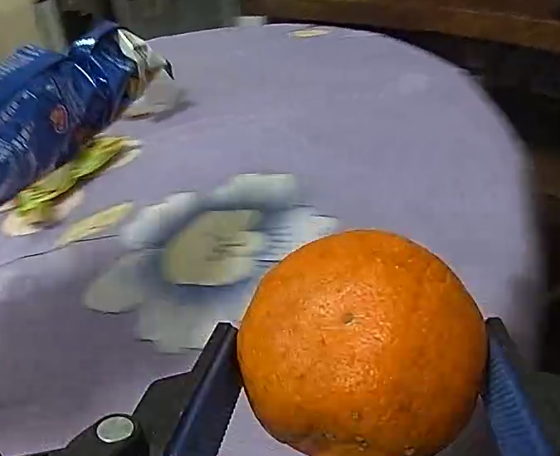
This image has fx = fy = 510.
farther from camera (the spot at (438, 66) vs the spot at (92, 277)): The spot at (438, 66).
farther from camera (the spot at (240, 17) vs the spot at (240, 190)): The spot at (240, 17).
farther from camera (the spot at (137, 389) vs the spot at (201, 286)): The spot at (201, 286).
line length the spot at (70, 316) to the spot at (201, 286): 7.8 centimeters.
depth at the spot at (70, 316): 26.1 centimeters.
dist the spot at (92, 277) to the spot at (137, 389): 9.5 centimeters.
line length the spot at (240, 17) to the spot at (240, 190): 85.8 centimeters.
